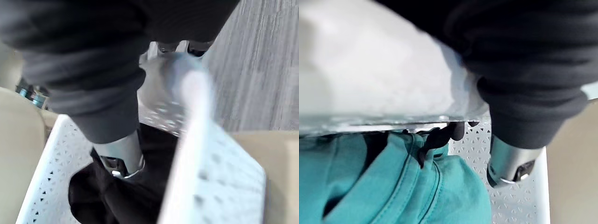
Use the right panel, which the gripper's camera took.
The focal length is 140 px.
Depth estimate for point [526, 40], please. It's 5.8 centimetres away.
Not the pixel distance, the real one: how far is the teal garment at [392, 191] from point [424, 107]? Around 5.2 centimetres.
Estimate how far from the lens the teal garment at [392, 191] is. Looks like 8.2 centimetres.
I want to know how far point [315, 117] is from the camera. I'd say 6.1 centimetres.
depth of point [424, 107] The camera is 8.4 centimetres from point [424, 107].
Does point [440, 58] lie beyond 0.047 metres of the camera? Yes
